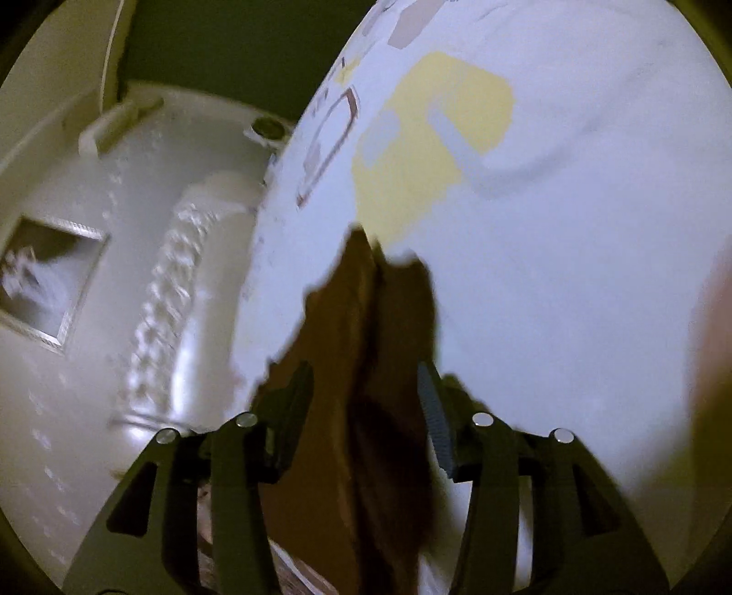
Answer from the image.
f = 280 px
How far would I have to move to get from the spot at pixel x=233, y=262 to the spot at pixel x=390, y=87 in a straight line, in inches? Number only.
49.3
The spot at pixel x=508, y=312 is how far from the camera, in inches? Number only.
5.1
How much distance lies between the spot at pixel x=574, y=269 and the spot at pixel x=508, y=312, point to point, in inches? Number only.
1.6
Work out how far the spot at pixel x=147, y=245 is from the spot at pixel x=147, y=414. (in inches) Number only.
42.6
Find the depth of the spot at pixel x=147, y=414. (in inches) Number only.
32.8
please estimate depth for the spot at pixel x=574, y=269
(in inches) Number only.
4.0
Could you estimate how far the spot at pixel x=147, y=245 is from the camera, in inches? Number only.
54.0
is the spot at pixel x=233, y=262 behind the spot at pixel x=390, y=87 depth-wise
yes
